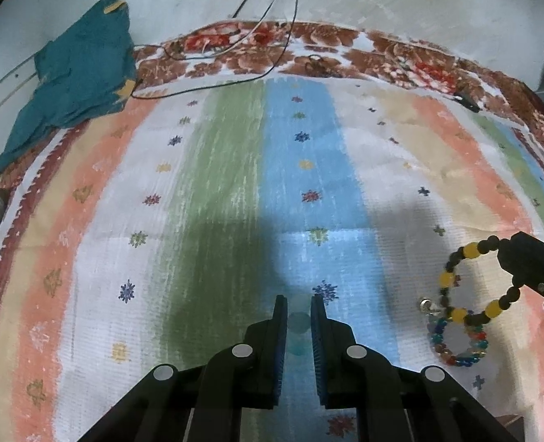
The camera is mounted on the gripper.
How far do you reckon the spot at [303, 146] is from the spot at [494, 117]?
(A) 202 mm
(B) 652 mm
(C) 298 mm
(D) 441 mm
(B)
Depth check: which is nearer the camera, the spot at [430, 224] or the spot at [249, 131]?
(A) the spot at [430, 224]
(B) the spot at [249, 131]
(A)
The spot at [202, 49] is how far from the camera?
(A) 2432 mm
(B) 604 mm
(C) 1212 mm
(B)
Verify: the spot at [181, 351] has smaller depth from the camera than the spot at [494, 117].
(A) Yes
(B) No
(A)
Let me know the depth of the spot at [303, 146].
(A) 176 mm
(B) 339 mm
(B)
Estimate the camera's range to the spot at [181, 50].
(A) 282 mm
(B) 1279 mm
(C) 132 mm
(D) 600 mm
(D)
